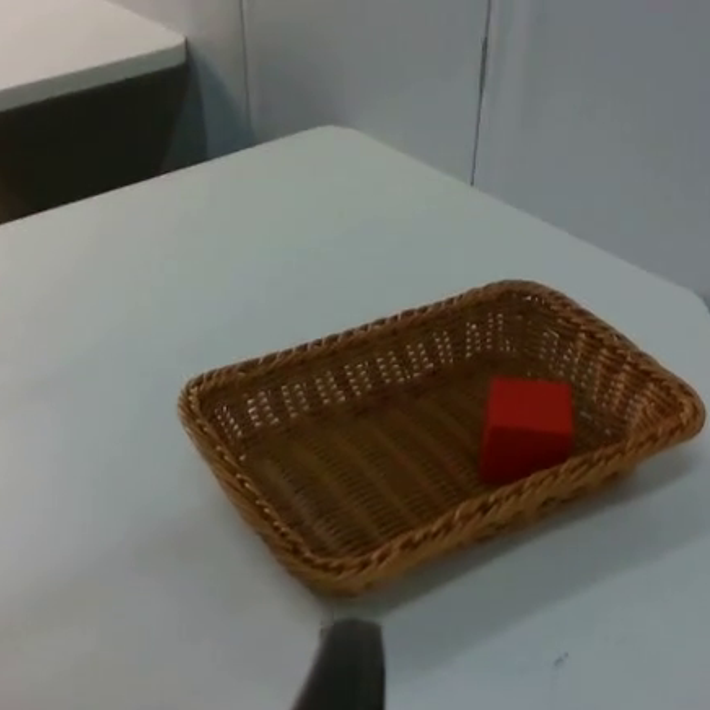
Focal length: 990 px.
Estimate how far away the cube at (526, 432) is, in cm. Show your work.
Physical size ≈ 5.3 cm
Edge pixels: (483, 429), (574, 436)
Apparent size = √((574 − 483)² + (436 − 429)²) = 91 px
Depth = focal length × physical size ÷ apparent size = 990 × 5.3 ÷ 91 = 57.7 cm
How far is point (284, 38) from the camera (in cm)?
112.3
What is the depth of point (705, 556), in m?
0.60
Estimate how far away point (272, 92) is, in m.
1.18
